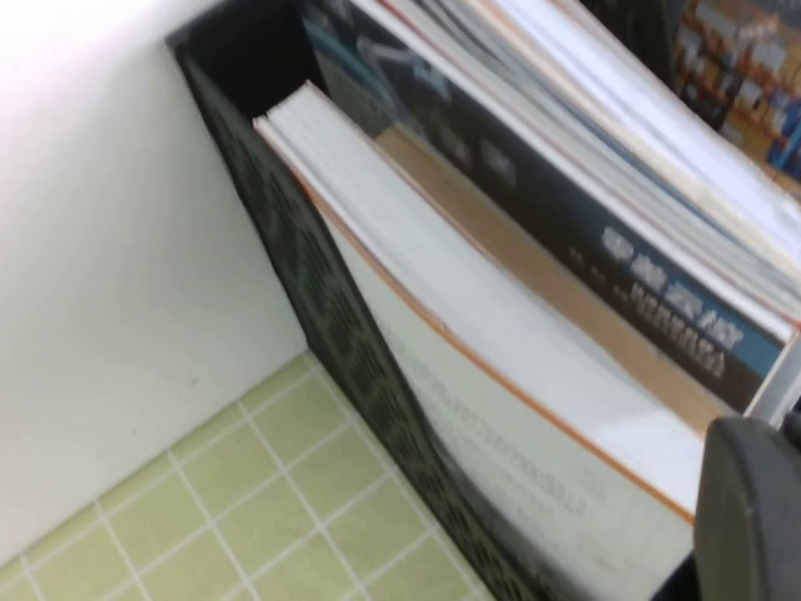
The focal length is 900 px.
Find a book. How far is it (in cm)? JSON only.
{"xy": [586, 463], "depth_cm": 25.2}
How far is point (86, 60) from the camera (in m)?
0.302
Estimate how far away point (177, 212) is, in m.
0.388
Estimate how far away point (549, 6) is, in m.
0.289
